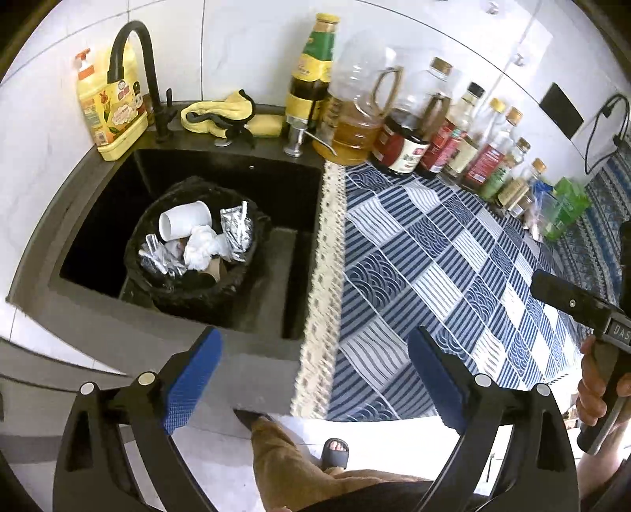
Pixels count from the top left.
Length of the straight line joining the white cup near column 185, row 225 and the tan trouser leg near column 292, row 461, in inches?
Approximately 24.8 inches.
Length of the straight line joining the black-lined bin near column 197, row 284 and pixel column 345, row 178, in inches?
Approximately 12.0 inches.
Length of the straight line joining pixel column 251, row 185 and the yellow rag near column 233, row 114, in inches?
Approximately 6.0 inches.
Length of the straight line joining pixel column 200, row 262 and pixel column 230, row 130, in inches?
Approximately 10.2 inches.
Length of the straight line joining pixel column 329, row 226 and pixel column 136, row 349, in inches?
Approximately 12.2 inches.
